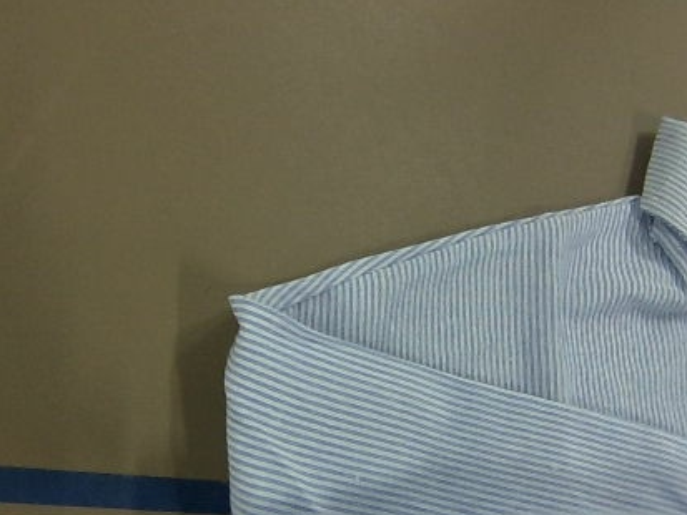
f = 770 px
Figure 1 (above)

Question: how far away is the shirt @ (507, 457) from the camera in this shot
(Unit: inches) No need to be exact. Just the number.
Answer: 10

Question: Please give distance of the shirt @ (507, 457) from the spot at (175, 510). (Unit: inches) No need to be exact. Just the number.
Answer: 4

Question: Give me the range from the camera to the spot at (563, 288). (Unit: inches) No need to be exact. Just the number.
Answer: 12

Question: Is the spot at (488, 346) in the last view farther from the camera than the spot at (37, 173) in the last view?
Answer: Yes.

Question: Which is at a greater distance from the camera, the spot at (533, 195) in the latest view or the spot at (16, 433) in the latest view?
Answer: spot at (533, 195) in the latest view

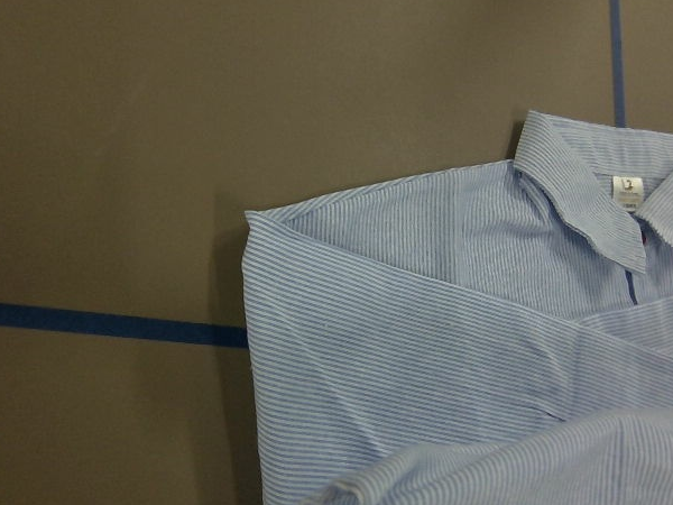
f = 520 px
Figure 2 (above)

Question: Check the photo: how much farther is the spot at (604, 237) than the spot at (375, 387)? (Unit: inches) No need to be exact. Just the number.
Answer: 3

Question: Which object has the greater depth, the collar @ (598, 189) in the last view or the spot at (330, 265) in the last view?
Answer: collar @ (598, 189) in the last view

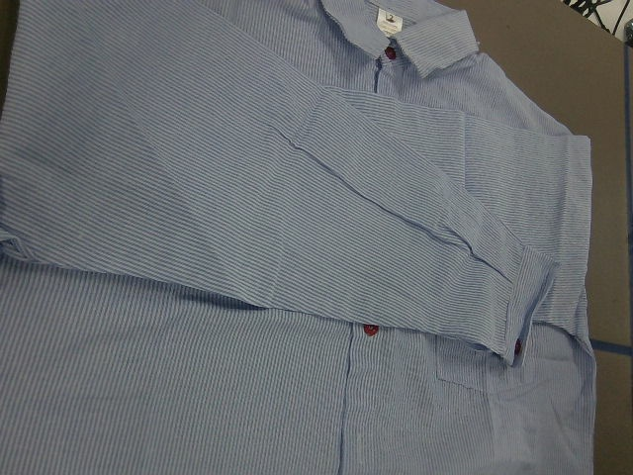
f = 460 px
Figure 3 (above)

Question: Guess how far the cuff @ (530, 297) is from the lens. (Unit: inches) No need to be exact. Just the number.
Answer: 17

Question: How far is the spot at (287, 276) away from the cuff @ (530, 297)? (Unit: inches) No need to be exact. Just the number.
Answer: 10

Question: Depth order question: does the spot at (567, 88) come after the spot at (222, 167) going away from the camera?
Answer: Yes.

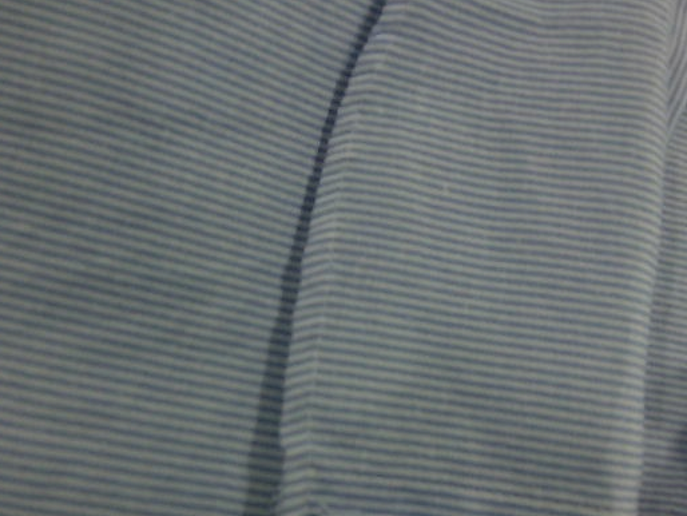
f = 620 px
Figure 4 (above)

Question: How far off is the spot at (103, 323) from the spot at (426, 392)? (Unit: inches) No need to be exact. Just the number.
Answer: 3

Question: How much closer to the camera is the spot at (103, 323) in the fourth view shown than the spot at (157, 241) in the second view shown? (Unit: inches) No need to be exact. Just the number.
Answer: 5

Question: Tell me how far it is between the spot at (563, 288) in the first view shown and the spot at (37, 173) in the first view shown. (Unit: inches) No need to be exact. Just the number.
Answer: 7

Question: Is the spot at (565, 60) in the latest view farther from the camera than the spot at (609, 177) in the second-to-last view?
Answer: No.

